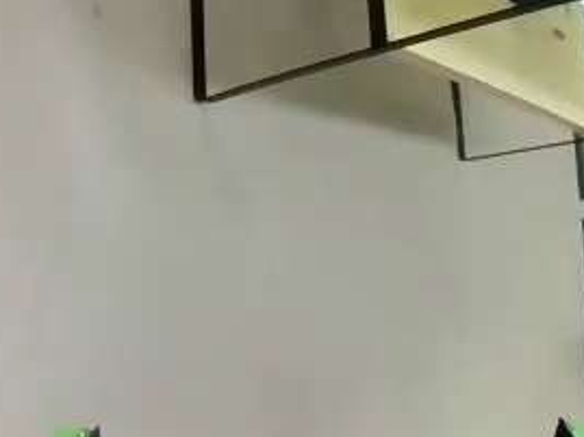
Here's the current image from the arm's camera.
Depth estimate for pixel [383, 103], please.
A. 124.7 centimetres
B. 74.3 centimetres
B
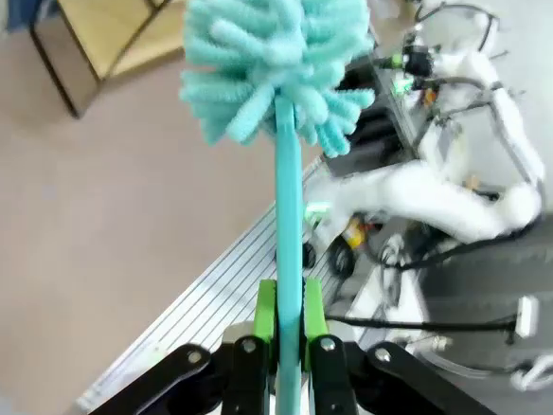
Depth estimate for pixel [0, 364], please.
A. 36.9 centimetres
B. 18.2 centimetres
A
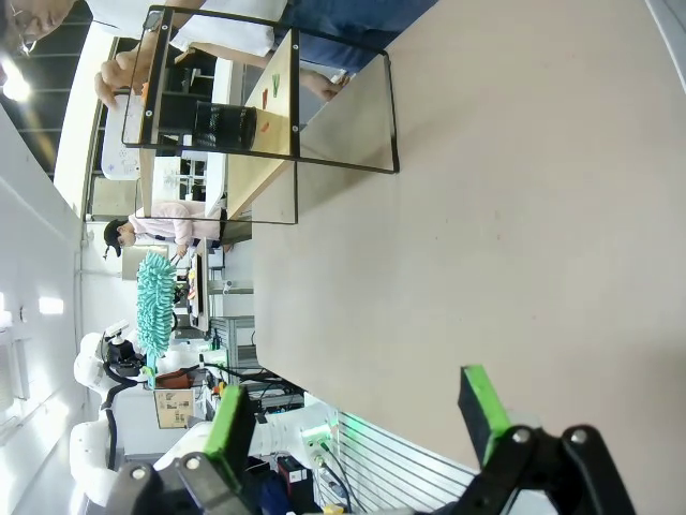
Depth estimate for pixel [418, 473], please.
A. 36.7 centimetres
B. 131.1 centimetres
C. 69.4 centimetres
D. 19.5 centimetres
C
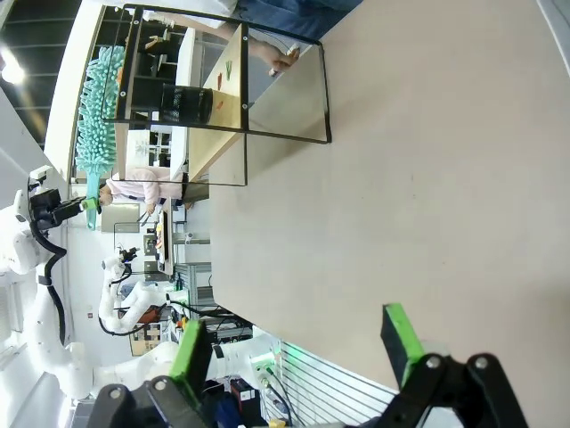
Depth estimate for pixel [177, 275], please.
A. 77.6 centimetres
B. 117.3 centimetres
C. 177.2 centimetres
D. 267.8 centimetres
D
